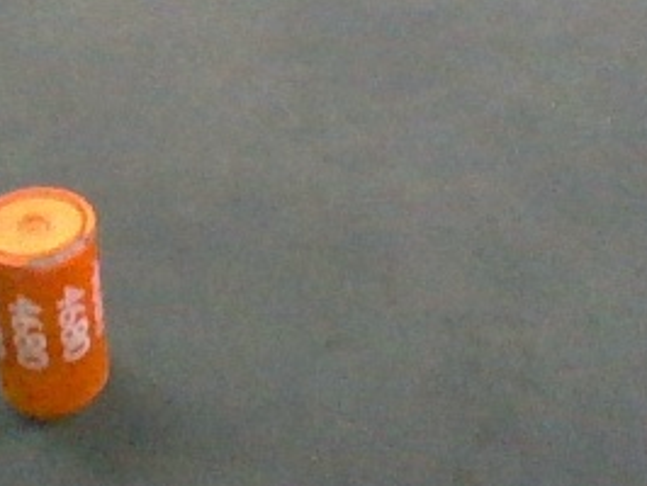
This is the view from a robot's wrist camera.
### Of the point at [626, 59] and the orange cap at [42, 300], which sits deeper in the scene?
The point at [626, 59]

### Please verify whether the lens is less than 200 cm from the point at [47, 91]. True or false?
True

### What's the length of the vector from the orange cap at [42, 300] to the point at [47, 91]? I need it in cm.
30.2 cm

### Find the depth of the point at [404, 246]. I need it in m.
0.499 m

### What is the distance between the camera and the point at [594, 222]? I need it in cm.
53.2 cm

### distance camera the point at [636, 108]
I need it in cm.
65.0 cm

